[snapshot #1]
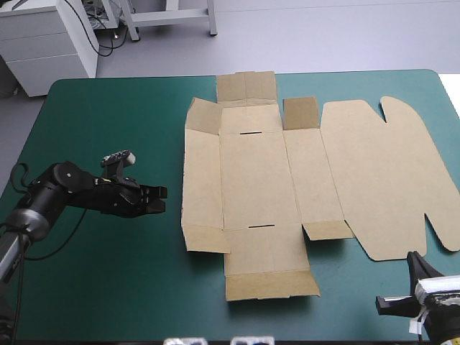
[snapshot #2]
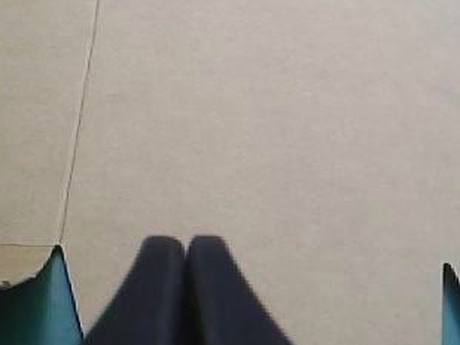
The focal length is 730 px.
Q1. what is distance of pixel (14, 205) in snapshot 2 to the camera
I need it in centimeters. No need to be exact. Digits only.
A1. 32

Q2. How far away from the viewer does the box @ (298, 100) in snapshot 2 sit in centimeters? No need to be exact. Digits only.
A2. 42

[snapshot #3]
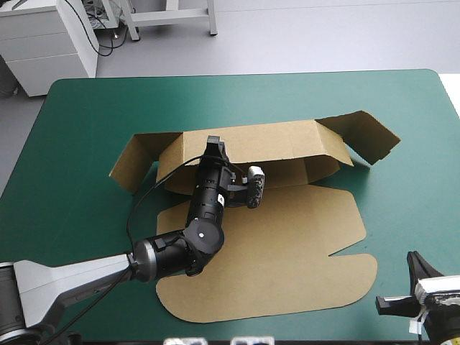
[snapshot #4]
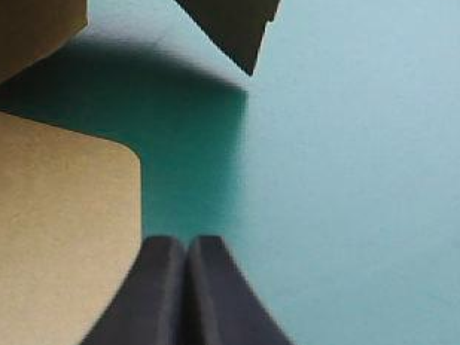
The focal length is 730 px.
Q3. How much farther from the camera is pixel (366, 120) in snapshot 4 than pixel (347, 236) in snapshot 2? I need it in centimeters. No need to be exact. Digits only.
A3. 7

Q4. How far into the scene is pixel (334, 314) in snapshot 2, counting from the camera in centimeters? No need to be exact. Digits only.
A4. 32

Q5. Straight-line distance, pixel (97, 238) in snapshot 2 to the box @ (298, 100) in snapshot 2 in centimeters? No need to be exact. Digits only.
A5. 15

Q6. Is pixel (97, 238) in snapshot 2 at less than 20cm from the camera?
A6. no

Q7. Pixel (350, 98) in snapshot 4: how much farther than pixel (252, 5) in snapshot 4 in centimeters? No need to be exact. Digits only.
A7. 7

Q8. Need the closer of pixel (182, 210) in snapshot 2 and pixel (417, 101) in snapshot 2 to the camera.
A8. pixel (182, 210) in snapshot 2

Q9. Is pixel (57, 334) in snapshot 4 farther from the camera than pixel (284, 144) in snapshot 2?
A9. no

